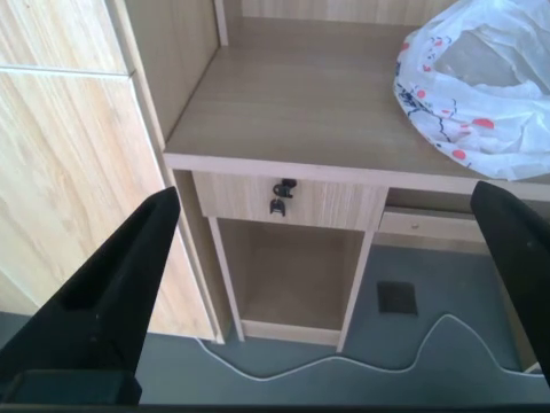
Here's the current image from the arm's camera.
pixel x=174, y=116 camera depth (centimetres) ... 56.6
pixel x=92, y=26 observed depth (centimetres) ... 41.6
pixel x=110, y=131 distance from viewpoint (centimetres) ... 51.7
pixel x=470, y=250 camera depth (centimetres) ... 121.2
